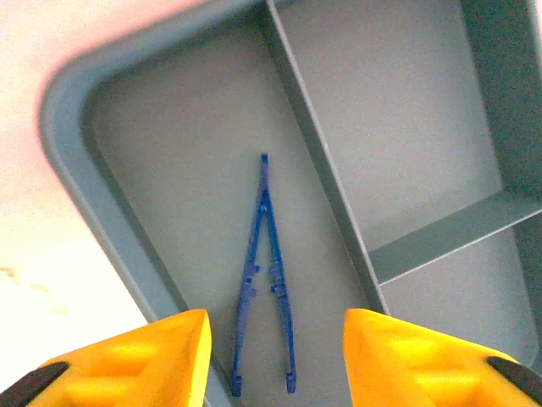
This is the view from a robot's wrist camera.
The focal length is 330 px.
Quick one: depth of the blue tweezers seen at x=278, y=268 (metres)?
0.136 metres

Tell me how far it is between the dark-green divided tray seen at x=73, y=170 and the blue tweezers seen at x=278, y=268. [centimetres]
8.1 centimetres

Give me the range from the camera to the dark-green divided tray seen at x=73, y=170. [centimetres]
9.7 centimetres

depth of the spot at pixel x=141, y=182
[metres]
0.125 metres

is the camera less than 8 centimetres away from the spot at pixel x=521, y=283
no

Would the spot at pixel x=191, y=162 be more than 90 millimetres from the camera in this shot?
yes

